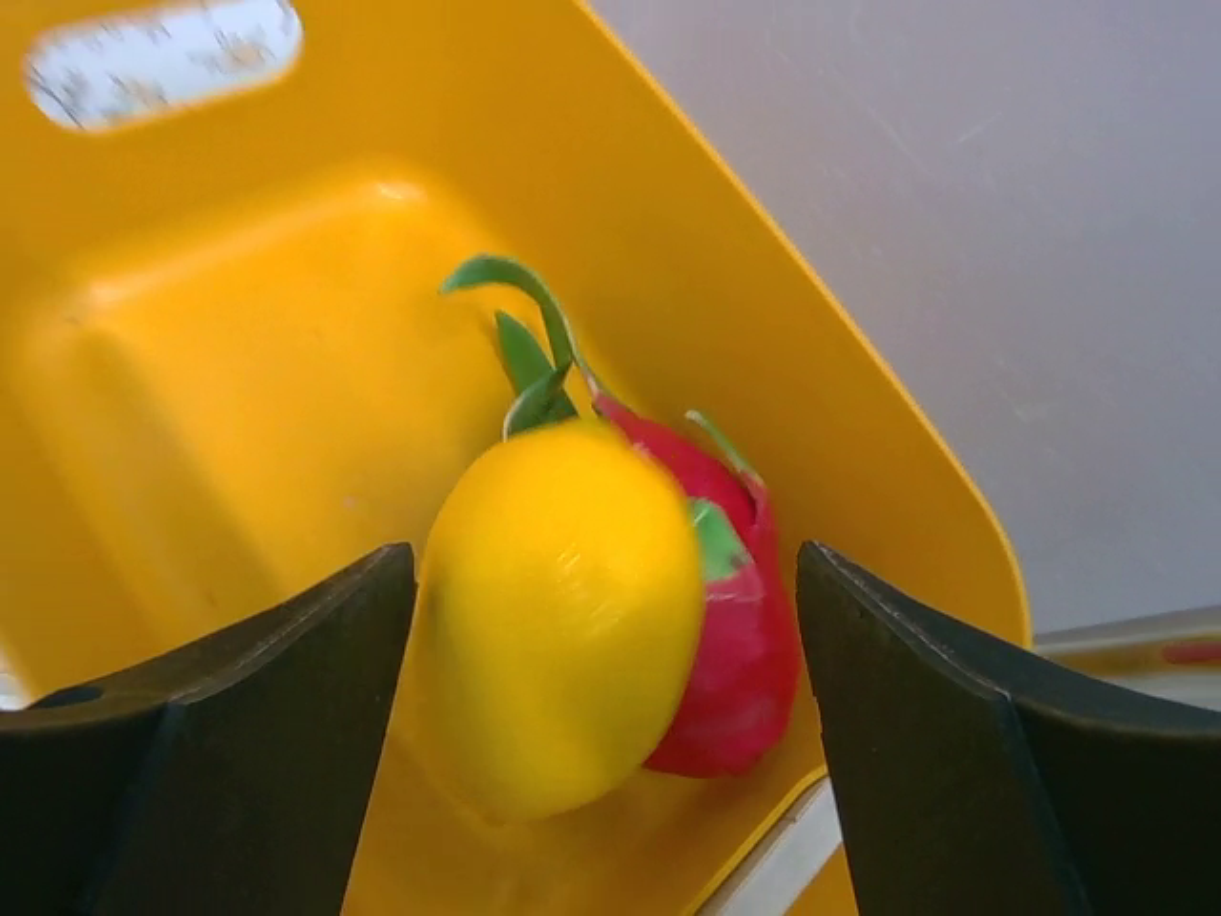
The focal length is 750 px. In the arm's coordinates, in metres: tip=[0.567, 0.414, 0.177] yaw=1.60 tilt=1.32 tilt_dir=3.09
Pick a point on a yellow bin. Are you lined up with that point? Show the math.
Yellow bin: pixel (229, 382)
Spot straight below the gripper: (601, 565)
Gap right in the image ~ -0.105 m
Gap up in the image ~ 0.097 m
Image right, in the arm's axes = (cos(yaw), sin(yaw)) = (cos(1.60), sin(1.60)) = (-0.029, 1.000)
Image up, in the arm's axes = (-sin(yaw), cos(yaw)) = (-1.000, -0.029)
Move = gap right * image right + gap up * image up = -0.105 * (-0.029, 1.000) + 0.097 * (-1.000, -0.029) = (-0.094, -0.108) m
New position = tip + move = (0.567, 0.414) + (-0.094, -0.108) = (0.473, 0.306) m
Length of the move = sqrt((-0.094)**2 + (-0.108)**2) = 0.143 m
Lined up (within 0.02 m)? 0.143 >= 0.02, so no
